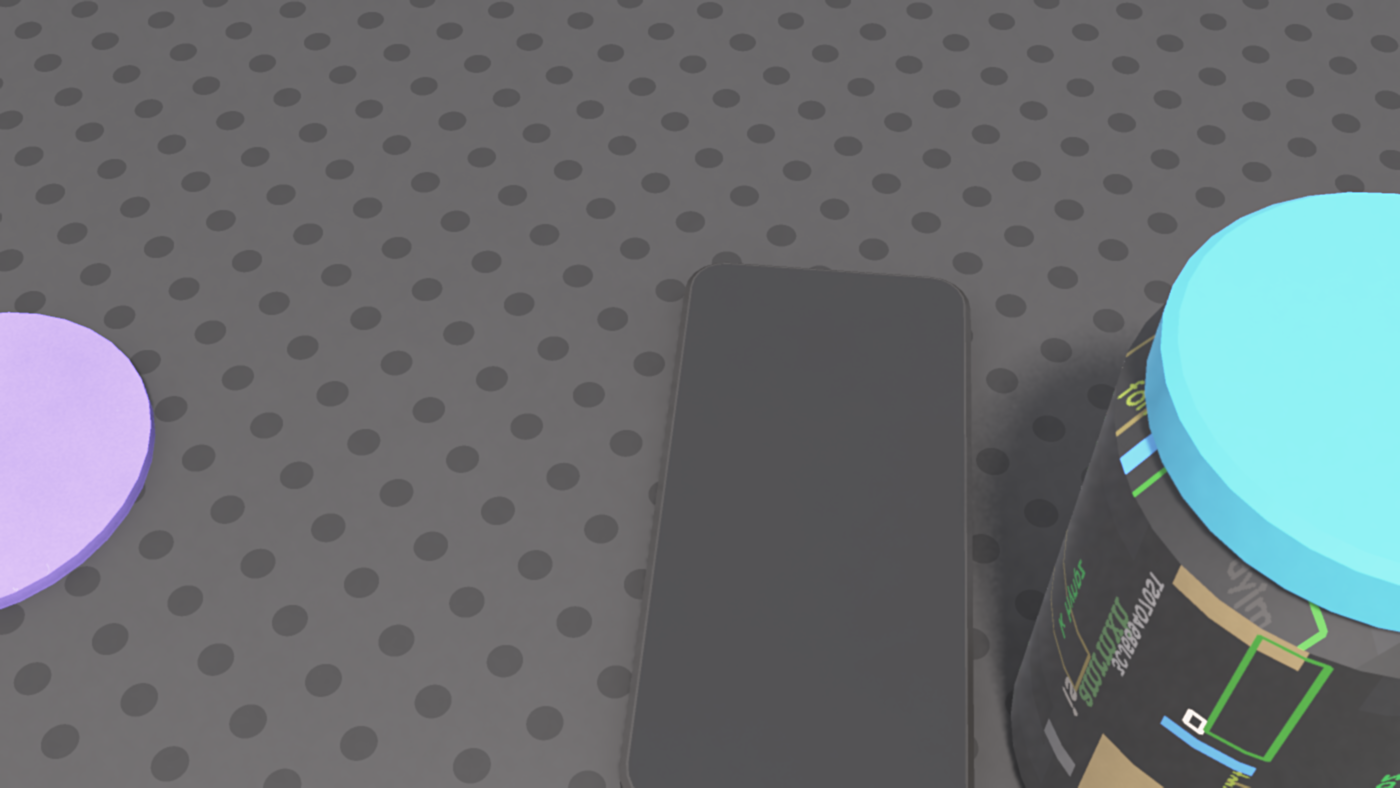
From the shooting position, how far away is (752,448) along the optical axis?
0.37 meters

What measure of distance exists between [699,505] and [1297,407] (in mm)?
165

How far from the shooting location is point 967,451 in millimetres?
374

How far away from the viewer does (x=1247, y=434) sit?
223 millimetres

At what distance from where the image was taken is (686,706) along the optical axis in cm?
33.4

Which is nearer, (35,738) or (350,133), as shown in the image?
(35,738)

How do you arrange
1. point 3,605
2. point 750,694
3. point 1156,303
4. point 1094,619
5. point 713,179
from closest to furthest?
point 1094,619 → point 750,694 → point 3,605 → point 1156,303 → point 713,179

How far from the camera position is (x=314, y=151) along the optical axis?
0.45 metres

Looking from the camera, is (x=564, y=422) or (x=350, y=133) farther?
(x=350, y=133)

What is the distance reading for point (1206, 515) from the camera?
228 millimetres

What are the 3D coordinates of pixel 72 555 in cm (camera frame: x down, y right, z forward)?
(3.7, -14.5, 36.2)

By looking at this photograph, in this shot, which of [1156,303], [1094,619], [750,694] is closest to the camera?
[1094,619]

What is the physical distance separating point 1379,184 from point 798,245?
0.540 feet

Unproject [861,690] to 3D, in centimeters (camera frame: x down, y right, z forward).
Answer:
(6.3, 3.5, 33.6)

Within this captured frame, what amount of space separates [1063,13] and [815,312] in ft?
0.50

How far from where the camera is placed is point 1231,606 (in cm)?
22.8

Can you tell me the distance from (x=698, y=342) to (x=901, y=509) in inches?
2.70

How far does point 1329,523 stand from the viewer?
21.3cm

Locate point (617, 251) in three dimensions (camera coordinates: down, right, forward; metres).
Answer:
(-0.039, -0.022, 0.424)

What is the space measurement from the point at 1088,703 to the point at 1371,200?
99 mm

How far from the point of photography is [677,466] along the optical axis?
37.1 cm

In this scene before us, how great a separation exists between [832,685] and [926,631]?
25mm

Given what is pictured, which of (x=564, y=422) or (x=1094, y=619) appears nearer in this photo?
(x=1094, y=619)
